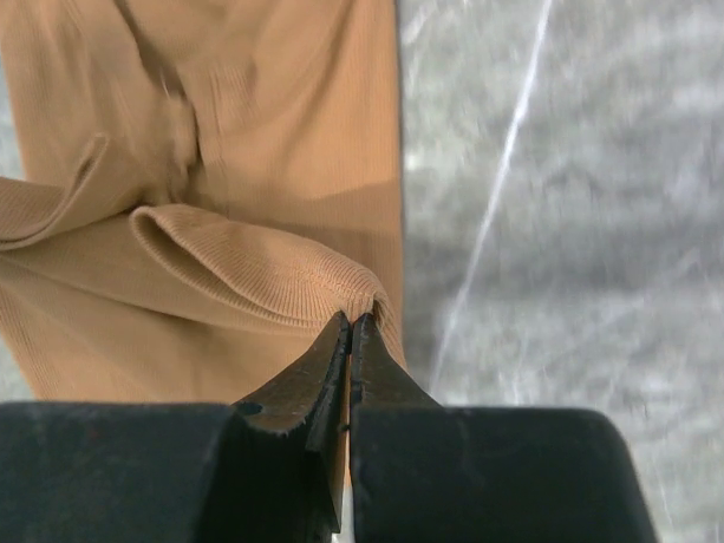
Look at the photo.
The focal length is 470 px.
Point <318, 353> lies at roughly 0.108 meters from the camera.
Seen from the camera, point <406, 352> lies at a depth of 0.219 meters.
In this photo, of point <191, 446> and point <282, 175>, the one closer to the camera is point <191, 446>.
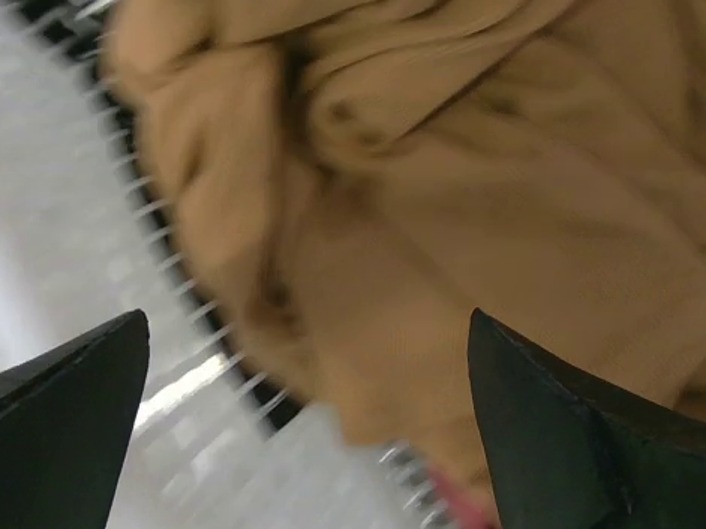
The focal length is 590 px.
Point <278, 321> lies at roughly 0.180 meters from the camera.
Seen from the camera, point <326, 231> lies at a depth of 0.175 meters.
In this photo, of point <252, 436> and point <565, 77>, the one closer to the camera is point <565, 77>.
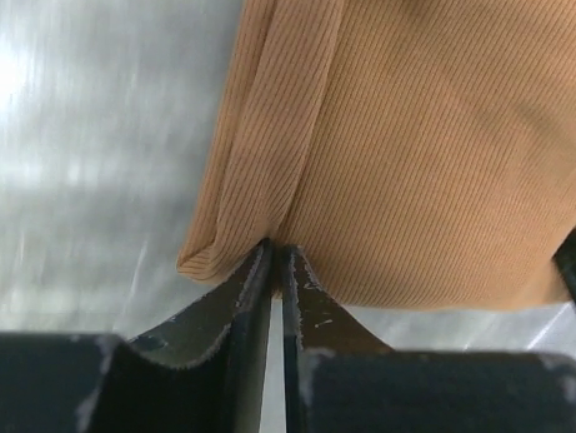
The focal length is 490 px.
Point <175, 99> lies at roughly 0.126 meters from the camera.
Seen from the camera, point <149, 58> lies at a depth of 0.119 meters.
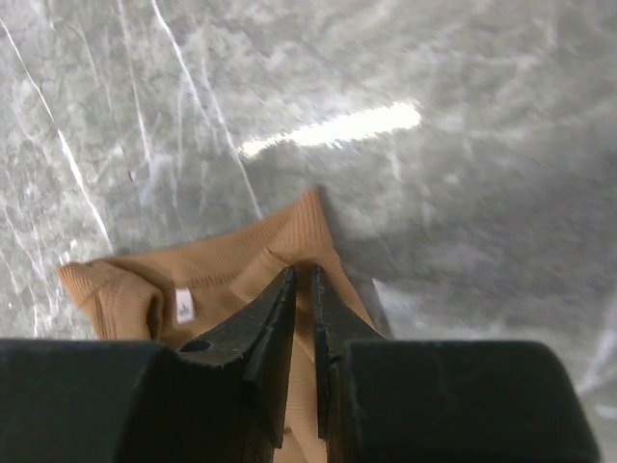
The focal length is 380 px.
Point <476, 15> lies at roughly 0.113 meters from the camera.
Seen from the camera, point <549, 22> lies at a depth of 0.107 meters.
